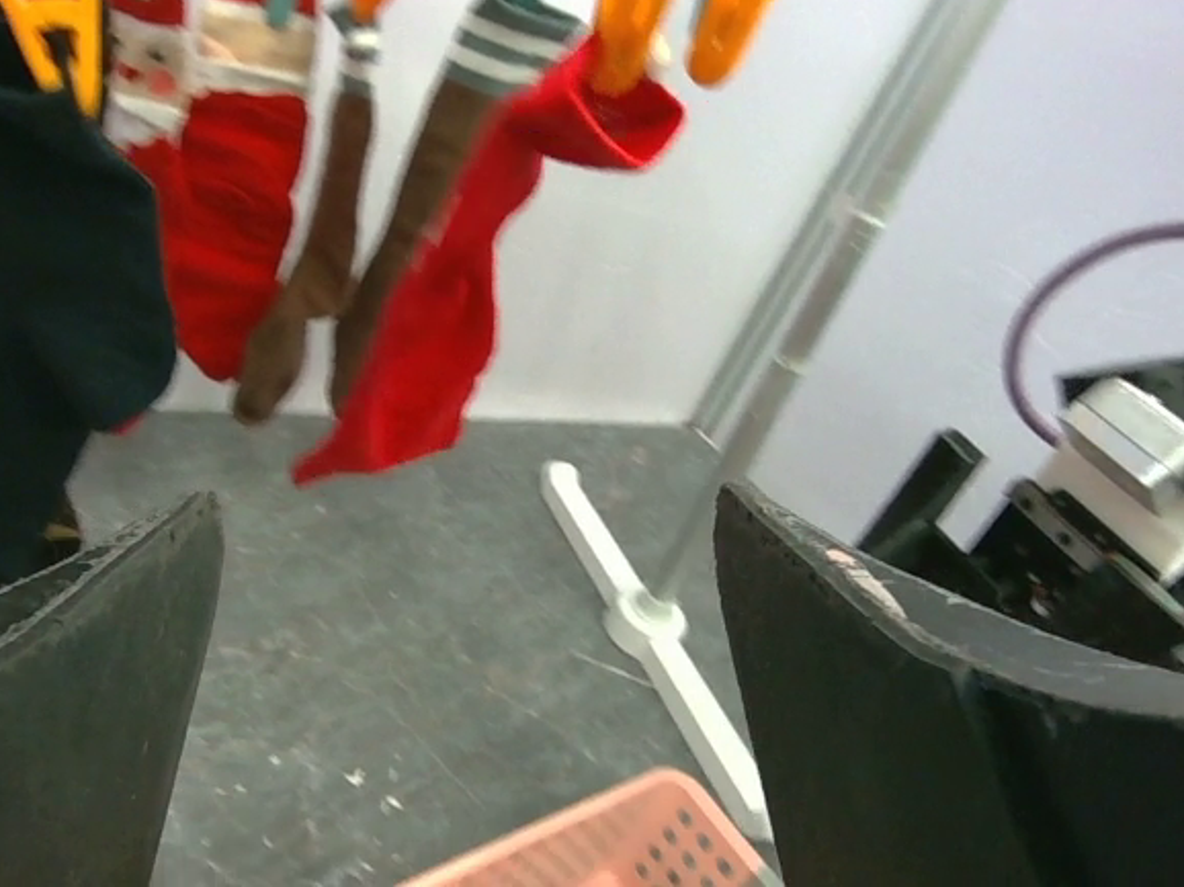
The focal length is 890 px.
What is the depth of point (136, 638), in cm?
11.0
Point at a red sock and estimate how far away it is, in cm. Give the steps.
Location: (242, 140)
Endpoints: (184, 169), (293, 185)
Apparent size = √((293 − 184)² + (185 − 169)²) = 110 px
Physical size ≈ 6.1 cm
Distance from the camera = focal length × physical size / apparent size = 890 × 6.1 / 110 = 49.4 cm
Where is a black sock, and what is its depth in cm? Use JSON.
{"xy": [7, 324], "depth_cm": 26.7}
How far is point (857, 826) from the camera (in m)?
0.094
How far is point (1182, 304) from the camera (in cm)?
71.8
